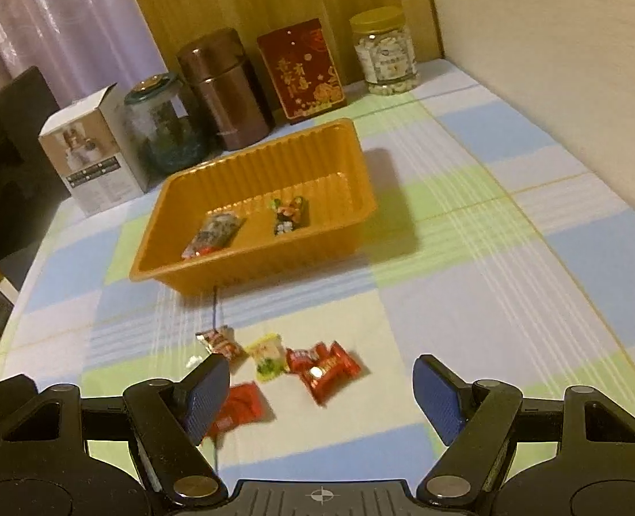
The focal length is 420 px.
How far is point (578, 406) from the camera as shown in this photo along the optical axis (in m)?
0.075

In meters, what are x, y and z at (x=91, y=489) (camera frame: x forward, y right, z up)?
(0.052, -0.034, -0.035)

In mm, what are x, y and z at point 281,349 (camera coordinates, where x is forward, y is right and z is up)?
(386, -33, -83)

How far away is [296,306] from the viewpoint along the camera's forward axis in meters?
0.425

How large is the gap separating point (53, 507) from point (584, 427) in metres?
0.092

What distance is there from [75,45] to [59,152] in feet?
3.363

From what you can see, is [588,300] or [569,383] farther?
[588,300]

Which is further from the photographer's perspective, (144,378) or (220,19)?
(220,19)

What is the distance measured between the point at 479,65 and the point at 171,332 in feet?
2.031

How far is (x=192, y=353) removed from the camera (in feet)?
1.380

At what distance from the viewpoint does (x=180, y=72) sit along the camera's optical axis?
0.698m

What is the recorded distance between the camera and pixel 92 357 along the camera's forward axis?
453 mm

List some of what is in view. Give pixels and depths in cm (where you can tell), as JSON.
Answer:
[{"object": "orange plastic tray", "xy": [150, 264], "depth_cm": 46.0}, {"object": "dark snack packet", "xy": [215, 232], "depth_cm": 51.7}, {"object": "yellow-green packet", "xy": [268, 355], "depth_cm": 37.5}, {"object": "red pouch", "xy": [236, 408]}, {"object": "red-white packet", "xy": [220, 342]}]

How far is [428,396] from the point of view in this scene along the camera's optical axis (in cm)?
11.5

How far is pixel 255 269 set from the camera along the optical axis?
0.451 m

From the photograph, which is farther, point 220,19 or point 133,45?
point 133,45

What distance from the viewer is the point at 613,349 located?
28.1 cm

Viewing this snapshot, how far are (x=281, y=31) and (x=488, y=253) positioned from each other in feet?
1.508
